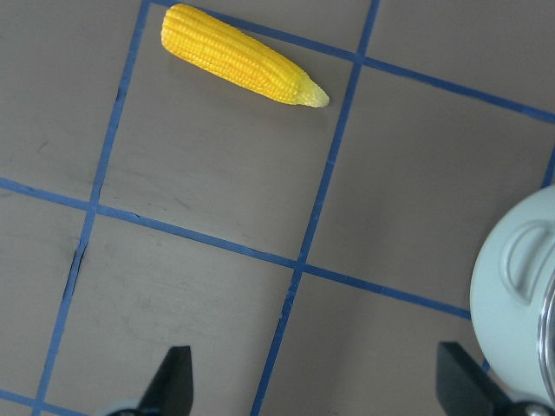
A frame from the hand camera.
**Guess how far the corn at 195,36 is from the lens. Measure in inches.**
approximately 15.4 inches

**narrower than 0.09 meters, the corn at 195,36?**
yes

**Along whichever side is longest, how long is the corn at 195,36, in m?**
approximately 0.181 meters

